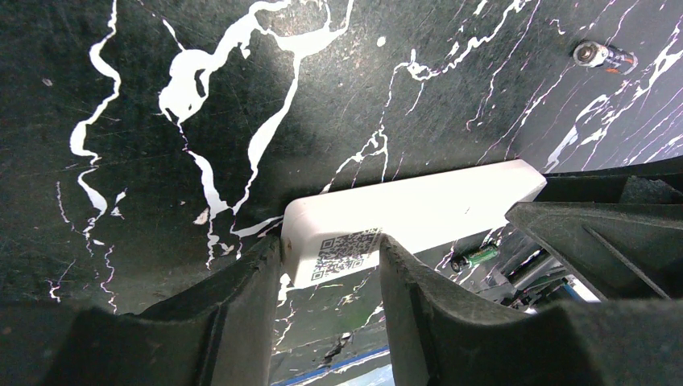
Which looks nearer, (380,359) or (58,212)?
(58,212)

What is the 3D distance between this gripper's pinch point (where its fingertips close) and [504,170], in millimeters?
105

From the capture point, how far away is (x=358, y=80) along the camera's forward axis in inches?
4.41

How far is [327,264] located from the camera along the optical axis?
0.14 m

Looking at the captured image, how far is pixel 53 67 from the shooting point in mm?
74

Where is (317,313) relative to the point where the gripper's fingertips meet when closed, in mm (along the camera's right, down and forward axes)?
(-9, 57, 73)

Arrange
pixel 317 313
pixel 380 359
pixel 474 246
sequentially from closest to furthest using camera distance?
pixel 317 313
pixel 474 246
pixel 380 359

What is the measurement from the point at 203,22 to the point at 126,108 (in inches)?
1.14

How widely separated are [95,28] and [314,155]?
0.07 m

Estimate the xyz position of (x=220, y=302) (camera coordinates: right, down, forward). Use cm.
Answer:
(-2.5, 2.3, 7.6)

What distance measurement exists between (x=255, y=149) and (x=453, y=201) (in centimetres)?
9.5

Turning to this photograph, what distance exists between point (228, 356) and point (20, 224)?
0.07 metres

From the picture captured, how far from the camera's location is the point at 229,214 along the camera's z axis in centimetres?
12.7

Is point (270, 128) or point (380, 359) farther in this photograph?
point (380, 359)

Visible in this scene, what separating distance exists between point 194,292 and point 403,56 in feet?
0.31

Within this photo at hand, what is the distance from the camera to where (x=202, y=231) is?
12.7 centimetres

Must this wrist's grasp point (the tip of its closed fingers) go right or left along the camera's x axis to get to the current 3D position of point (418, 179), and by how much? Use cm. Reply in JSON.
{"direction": "right", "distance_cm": 4.1}

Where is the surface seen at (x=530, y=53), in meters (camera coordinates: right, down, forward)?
(0.079, -0.058, 0.140)

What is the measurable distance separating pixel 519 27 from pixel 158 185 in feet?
0.45

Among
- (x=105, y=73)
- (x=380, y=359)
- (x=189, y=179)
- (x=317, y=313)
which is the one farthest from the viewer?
(x=380, y=359)

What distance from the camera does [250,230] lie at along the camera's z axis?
0.455 feet

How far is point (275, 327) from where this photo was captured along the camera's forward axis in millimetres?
209

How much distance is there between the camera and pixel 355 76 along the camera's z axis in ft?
0.36

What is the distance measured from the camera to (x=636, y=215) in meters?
0.16

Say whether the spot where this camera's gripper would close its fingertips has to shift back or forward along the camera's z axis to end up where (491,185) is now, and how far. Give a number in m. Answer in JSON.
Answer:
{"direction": "forward", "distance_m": 0.026}

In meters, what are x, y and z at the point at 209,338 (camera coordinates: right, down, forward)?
(-0.024, 0.027, 0.065)

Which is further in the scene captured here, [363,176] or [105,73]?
[363,176]
